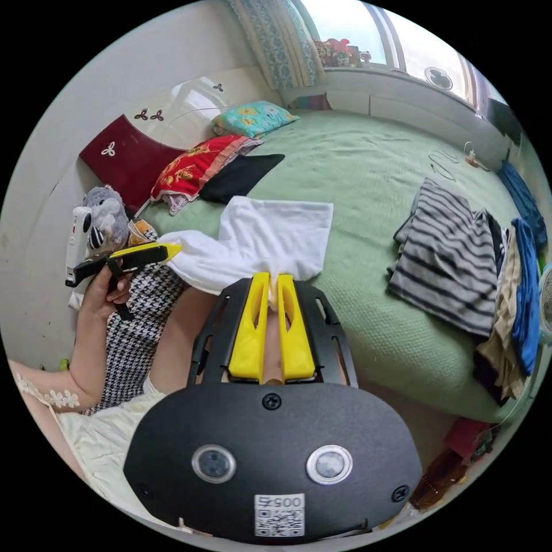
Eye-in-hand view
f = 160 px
How much further from the lens than point (375,340) is point (207,154) (cm)? -> ~31.8 centimeters
Which one is less deep in the scene, point (142,332) or point (314,334)? -> Point (314,334)
At what distance from the camera does point (382,152) appear (cm)? -> ~40.2 centimeters
What's the depth of point (138,236) in this frame (cm)? -> ~49.5 centimeters
Based on this photo, what's the distance between point (382,152) and point (375,340) (cm)? -> ~62.9 centimeters
Camera-to-point (144,367) range (cm)? -> ~52.6 centimeters
